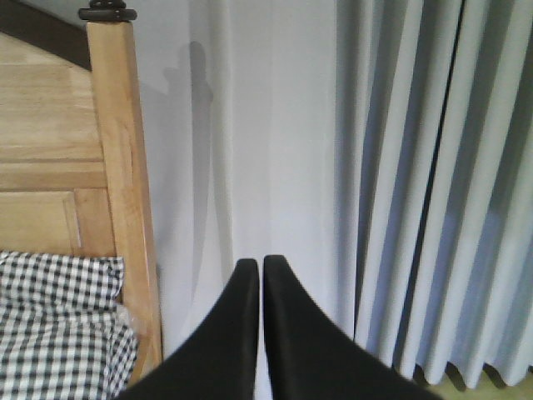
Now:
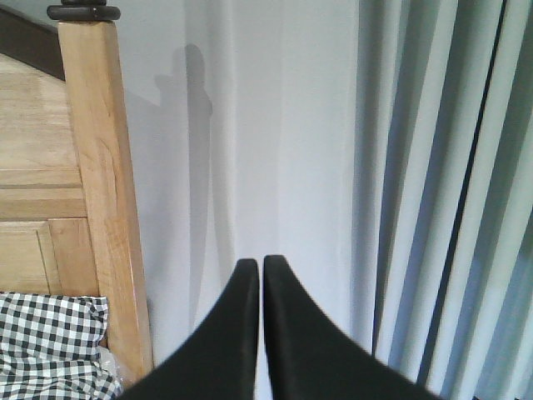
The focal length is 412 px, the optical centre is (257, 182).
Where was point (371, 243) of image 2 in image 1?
[352, 218]
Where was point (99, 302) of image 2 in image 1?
[116, 262]
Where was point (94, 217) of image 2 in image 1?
[113, 187]
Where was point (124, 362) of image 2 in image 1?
[136, 315]
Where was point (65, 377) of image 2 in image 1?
[88, 322]
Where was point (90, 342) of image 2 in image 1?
[108, 295]
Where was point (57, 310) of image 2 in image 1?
[80, 268]
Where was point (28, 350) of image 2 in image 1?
[56, 300]
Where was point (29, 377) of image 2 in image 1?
[58, 322]
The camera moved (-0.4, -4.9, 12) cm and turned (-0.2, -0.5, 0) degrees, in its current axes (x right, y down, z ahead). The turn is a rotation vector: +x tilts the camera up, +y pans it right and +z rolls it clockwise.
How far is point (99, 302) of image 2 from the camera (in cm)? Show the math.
Match in image 1: (116, 262)
Lens distortion: small
With the camera's turn undone = (116, 262) rotated by (0.2, 0.5, 0) degrees = (120, 260)
Shift in y = 260 − 302 = -42 px
Pixels from centre = 260 − 182 = 78 px
Depth = (focal length × move down − pixels from centre × move ahead) ÷ shift = (412 × (-4.9) − 78 × 12) ÷ (-42) = (-2018.8 − 936) ÷ (-42) = -2954.8 ÷ (-42) = 70.4 cm
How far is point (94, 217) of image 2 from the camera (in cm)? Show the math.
Match in image 1: (113, 187)
Lens distortion: small
With the camera's turn undone = (113, 187) rotated by (0.2, 0.5, 0) degrees = (117, 186)
Shift in y = 186 − 217 = -31 px
Pixels from centre = 186 − 182 = 4 px
Depth = (focal length × move down − pixels from centre × move ahead) ÷ shift = (412 × (-4.9) − 4 × 12) ÷ (-31) = (-2018.8 − 48) ÷ (-31) = -2066.8 ÷ (-31) = 66.7 cm
